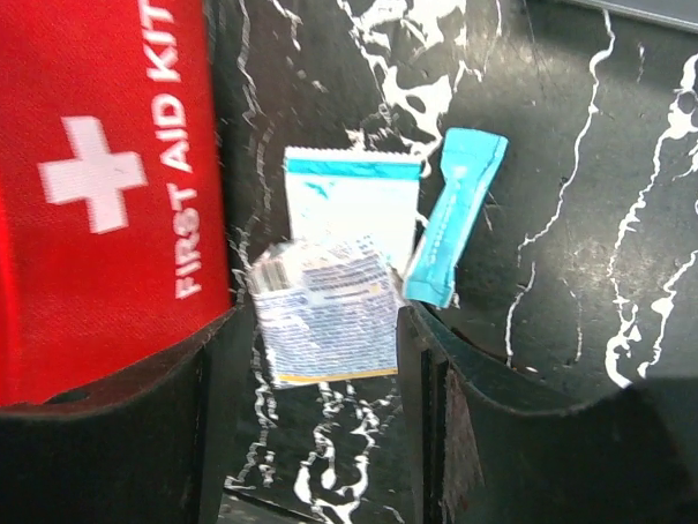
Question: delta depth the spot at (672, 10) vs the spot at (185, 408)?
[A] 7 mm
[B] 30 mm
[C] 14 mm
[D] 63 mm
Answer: D

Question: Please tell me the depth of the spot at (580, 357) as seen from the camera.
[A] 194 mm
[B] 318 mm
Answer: A

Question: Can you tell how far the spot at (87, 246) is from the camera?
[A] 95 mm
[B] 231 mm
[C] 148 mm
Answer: C

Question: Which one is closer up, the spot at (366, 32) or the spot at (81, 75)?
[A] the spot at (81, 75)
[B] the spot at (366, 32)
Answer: A

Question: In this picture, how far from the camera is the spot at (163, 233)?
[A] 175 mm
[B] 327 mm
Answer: A

